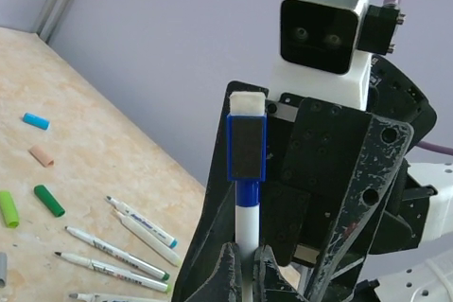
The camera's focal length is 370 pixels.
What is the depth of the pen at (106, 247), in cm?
41.5
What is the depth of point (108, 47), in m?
0.747
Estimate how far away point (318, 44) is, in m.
0.195
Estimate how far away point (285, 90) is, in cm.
21.7
